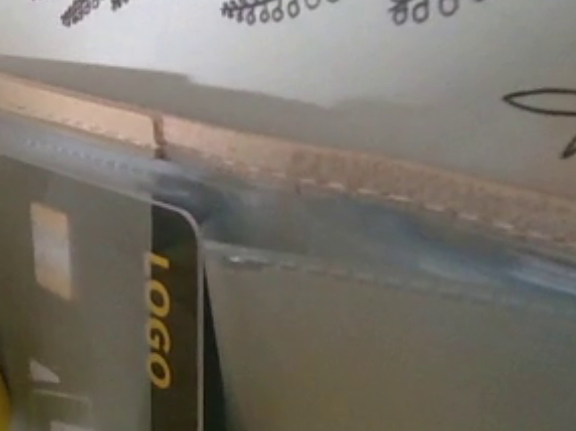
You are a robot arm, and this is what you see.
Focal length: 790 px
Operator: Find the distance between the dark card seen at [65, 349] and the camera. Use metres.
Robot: Approximately 0.103 metres.
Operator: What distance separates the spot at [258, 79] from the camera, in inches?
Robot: Approximately 3.1 inches.
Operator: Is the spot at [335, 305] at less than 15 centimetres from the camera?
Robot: Yes.
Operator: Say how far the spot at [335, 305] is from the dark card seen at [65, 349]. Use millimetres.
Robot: Approximately 45 millimetres.
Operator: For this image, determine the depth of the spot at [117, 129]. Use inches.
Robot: Approximately 3.6 inches.
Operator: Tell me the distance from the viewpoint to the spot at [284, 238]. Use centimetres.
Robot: Approximately 7.7 centimetres.
